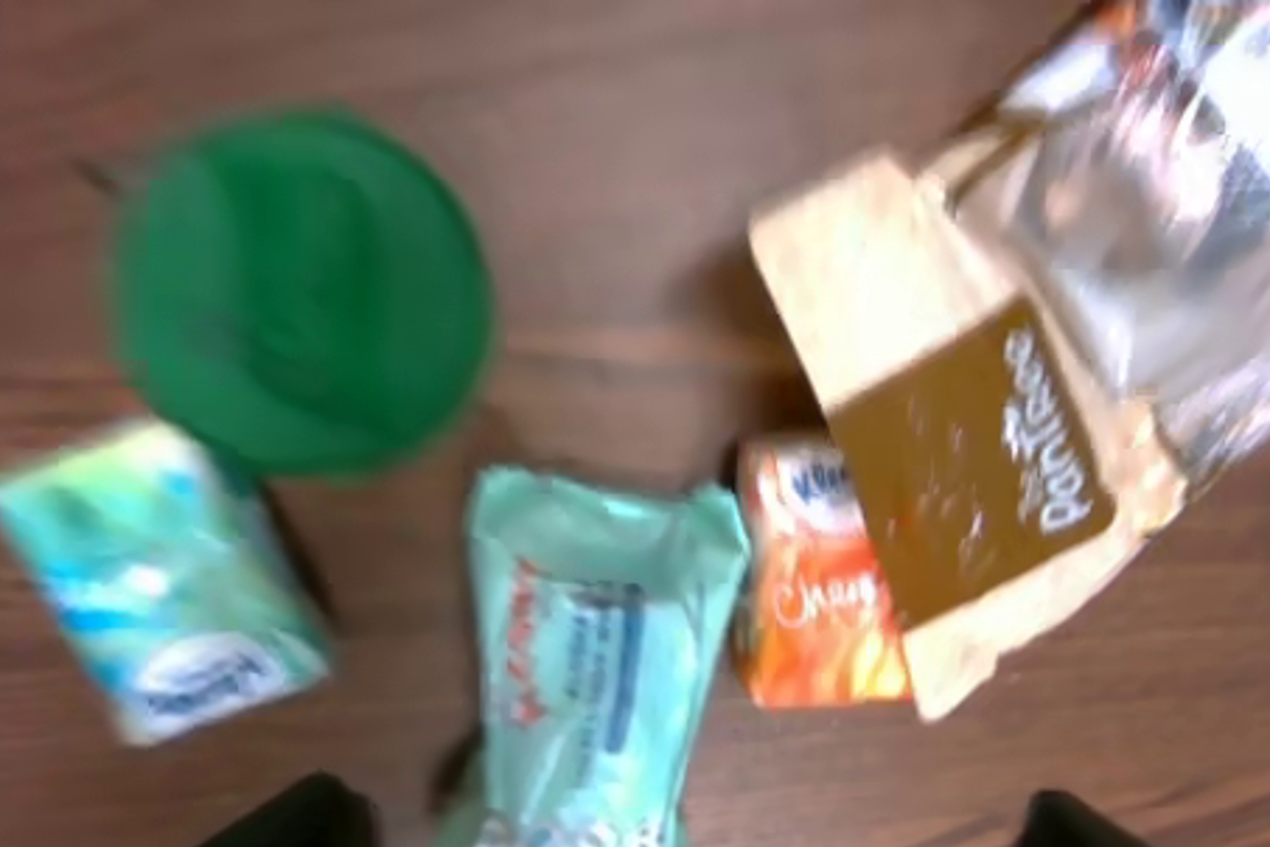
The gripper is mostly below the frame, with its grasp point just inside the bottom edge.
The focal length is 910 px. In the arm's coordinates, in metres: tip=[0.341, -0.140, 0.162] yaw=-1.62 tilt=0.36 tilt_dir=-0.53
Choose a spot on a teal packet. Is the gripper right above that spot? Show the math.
Teal packet: at (609, 570)
Spot straight below the gripper: (591, 558)
Gap right in the image ≈ 0.005 m
Gap up in the image ≈ -0.003 m
Image right, in the arm's axes = (cos(yaw), sin(yaw)) = (cos(-1.62), sin(-1.62)) = (-0.049, -0.999)
Image up, in the arm's axes = (-sin(yaw), cos(yaw)) = (0.999, -0.049)
Move = gap right × image right + gap up × image up = 0.005 × (-0.049, -0.999) + (-0.003) × (0.999, -0.049) = (-0.003, -0.005) m
Goal = tip + move = (0.341, -0.140) + (-0.003, -0.005) = (0.338, -0.145) m
Length of the move = √((-0.003)² + (-0.005)²) = 0.006 m
Lined up (within 0.02 m)? 0.006 < 0.02, so yes
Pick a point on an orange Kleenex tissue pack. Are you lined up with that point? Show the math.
Orange Kleenex tissue pack: at (820, 632)
Spot straight below the gripper: (591, 558)
Gap right in the image ≈ 0.061 m
Gap up in the image ≈ -0.021 m
Image right, in the arm's axes = (cos(yaw), sin(yaw)) = (cos(-1.62), sin(-1.62)) = (-0.049, -0.999)
Image up, in the arm's axes = (-sin(yaw), cos(yaw)) = (0.999, -0.049)
Move = gap right × image right + gap up × image up = 0.061 × (-0.049, -0.999) + (-0.021) × (0.999, -0.049) = (-0.024, -0.060) m
Goal = tip + move = (0.341, -0.140) + (-0.024, -0.060) = (0.317, -0.200) m
Length of the move = √((-0.024)² + (-0.060)²) = 0.065 m
Lined up (within 0.02 m)? 0.065 ≥ 0.02, so no
